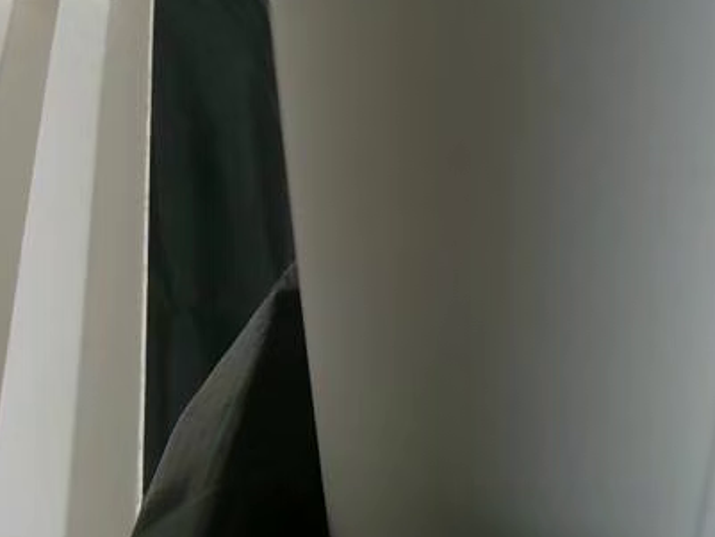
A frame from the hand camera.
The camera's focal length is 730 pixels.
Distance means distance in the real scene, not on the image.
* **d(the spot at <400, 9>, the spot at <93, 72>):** 14.9 in
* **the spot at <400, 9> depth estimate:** 1.9 in
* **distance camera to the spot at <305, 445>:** 2.5 in
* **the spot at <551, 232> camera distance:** 2.0 in
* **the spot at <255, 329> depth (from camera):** 3.0 in
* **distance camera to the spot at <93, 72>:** 15.3 in
